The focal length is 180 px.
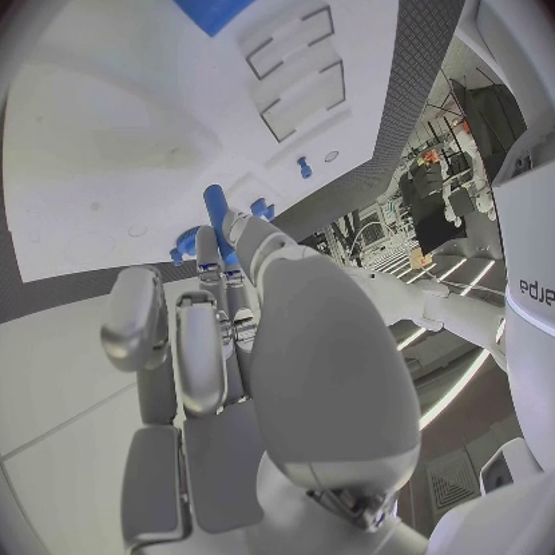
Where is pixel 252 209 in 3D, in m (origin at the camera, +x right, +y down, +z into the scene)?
(-0.038, -0.082, 0.262)

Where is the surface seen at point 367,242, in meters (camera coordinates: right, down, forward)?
(1.314, -0.420, 2.449)

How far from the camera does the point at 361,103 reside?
0.481ft

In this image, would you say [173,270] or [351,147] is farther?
[173,270]

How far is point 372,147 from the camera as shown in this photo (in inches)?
9.79

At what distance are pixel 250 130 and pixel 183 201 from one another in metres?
0.10

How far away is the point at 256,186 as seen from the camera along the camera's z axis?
22.8 cm

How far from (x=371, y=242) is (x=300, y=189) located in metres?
2.52

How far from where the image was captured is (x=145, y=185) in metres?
0.12

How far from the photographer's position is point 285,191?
0.912 feet

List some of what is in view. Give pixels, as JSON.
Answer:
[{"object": "peg", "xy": [213, 206]}]

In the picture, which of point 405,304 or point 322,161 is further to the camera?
point 405,304

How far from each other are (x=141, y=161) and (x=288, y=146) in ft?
0.47

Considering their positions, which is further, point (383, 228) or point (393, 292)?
point (383, 228)

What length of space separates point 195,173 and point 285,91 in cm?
10.0

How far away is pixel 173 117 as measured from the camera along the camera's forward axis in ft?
0.29

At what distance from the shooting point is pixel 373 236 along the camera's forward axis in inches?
93.61

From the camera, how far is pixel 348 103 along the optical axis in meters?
0.14
